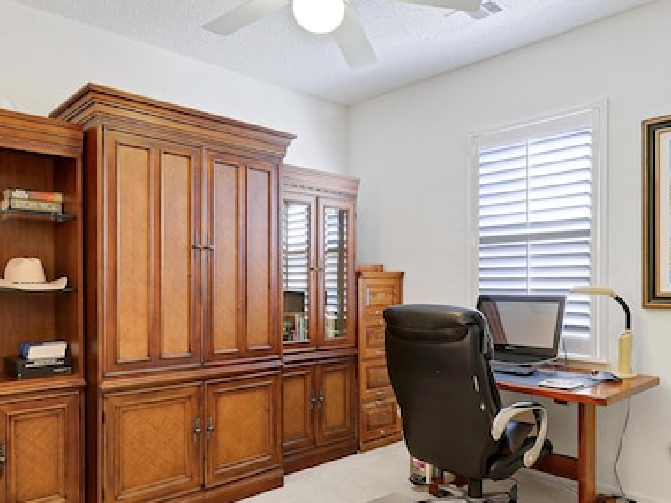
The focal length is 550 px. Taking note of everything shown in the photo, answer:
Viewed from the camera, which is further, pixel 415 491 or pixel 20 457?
pixel 415 491

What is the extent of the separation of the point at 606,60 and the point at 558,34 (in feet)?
1.20

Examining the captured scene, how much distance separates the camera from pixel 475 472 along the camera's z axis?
99.6 inches

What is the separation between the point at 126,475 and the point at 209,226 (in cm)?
136

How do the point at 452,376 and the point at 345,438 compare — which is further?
the point at 345,438

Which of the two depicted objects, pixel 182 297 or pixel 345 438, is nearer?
pixel 182 297

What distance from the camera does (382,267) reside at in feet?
14.4

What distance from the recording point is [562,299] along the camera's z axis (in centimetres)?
327

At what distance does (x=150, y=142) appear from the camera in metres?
2.87

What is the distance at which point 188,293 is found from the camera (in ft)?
9.83

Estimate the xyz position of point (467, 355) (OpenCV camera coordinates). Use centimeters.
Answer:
(59, 47, 246)

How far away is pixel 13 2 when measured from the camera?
3031 millimetres

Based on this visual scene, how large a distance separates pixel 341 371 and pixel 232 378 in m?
1.11

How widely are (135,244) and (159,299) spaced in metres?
0.31

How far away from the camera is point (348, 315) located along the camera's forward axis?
13.6 feet

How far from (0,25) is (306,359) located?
2.68 metres

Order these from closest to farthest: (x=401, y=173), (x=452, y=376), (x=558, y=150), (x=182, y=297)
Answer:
1. (x=452, y=376)
2. (x=182, y=297)
3. (x=558, y=150)
4. (x=401, y=173)

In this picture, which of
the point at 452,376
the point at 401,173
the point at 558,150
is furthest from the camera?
the point at 401,173

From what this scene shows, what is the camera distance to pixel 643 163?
10.4 ft

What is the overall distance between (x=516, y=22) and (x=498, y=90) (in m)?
0.57

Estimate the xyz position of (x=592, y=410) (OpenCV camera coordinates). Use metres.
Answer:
(1.34, 0.83, 2.86)

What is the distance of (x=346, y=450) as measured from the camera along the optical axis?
3983 mm

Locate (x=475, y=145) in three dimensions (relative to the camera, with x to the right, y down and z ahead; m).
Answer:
(1.00, -0.75, 3.95)
